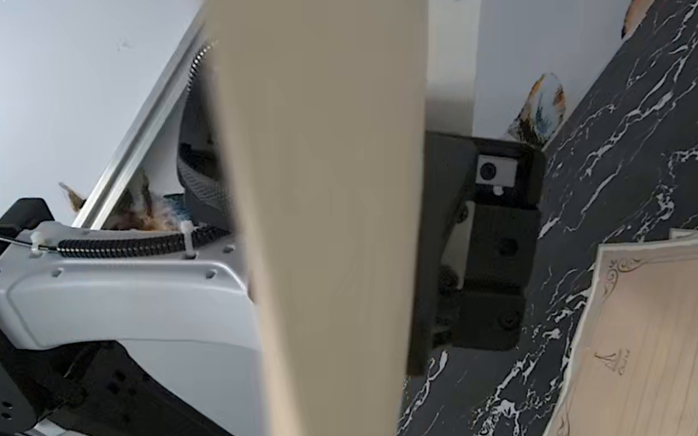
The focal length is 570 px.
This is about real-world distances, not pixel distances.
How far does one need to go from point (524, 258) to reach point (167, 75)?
58.8 centimetres

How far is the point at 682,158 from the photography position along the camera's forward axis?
499 millimetres

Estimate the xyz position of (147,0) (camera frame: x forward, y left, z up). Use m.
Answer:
(0.685, 0.229, 0.231)

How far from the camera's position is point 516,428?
50.2 cm

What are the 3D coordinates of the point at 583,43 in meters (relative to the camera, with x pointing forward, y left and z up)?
(0.750, -0.311, 0.215)

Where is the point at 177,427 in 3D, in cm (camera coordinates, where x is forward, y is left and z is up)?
(46.7, 13.7, -15.9)

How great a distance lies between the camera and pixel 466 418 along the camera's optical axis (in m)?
0.572

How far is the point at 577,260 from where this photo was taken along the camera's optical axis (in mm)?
554

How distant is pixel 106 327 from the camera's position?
1.130ft

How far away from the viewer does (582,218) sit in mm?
578

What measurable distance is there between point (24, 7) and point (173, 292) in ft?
1.657

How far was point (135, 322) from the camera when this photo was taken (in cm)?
33.9

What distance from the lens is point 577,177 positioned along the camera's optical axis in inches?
24.56

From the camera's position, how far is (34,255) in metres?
0.357

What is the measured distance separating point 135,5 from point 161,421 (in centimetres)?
45.0

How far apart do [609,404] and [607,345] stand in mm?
47
